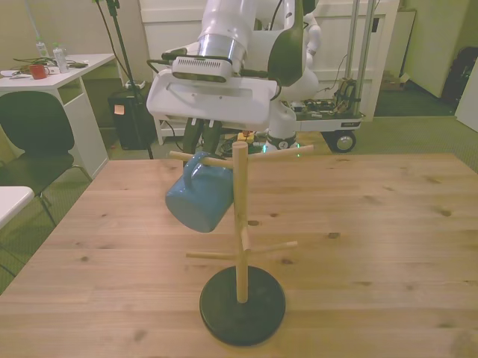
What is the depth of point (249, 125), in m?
0.45
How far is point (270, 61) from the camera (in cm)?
52.1
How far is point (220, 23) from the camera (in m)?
0.46
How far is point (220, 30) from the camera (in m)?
0.45
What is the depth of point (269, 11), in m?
0.65
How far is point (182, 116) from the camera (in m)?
0.49
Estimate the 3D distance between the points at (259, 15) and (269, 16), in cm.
2.8
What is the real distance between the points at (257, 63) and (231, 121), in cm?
13.9
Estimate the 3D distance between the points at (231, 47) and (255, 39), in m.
0.10
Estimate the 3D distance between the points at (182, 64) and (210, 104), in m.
0.08
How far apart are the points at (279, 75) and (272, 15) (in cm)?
22.0
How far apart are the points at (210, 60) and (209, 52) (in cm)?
1.4
